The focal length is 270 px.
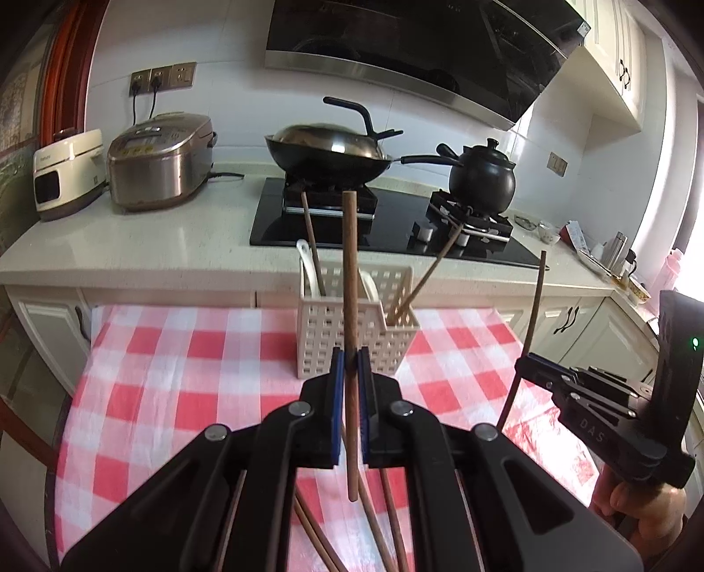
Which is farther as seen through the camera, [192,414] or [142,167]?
[142,167]

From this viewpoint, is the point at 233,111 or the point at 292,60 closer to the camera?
the point at 292,60

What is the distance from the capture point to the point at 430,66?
1.927 ft

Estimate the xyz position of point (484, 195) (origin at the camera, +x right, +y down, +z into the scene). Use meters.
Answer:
(0.379, -0.268, 0.672)

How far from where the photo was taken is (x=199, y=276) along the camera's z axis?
14.29 inches

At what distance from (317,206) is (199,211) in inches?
10.59

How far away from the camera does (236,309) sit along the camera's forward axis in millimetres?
439

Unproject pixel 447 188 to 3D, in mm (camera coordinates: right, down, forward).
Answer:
(404, -423, 1027)

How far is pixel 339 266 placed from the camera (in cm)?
34.7

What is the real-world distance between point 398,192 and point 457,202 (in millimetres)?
235

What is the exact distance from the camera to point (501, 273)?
1.803 feet

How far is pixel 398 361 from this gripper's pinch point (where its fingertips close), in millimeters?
249

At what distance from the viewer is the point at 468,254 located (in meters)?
0.57

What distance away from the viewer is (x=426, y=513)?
0.04 metres

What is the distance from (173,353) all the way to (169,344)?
0.02 metres

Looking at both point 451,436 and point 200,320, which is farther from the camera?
point 200,320

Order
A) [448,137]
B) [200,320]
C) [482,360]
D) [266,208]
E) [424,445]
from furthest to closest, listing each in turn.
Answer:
[448,137], [266,208], [482,360], [200,320], [424,445]

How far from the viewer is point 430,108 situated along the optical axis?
800 millimetres

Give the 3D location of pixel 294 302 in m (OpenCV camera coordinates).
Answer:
(-0.097, 0.023, 0.458)

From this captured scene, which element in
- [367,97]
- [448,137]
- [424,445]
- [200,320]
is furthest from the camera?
[448,137]

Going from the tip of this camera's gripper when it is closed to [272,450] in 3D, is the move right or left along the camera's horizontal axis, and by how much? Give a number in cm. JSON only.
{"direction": "left", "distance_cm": 2.1}

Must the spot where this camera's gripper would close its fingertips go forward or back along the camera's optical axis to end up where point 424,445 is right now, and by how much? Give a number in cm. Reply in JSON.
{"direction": "back", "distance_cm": 6.8}

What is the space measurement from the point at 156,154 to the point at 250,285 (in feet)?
1.21

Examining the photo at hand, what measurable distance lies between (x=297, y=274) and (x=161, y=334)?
0.25m

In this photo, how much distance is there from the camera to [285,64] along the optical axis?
58.3 cm

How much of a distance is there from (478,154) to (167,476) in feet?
2.77

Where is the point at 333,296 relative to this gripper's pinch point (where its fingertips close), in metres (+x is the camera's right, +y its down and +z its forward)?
(-0.023, -0.026, 0.232)
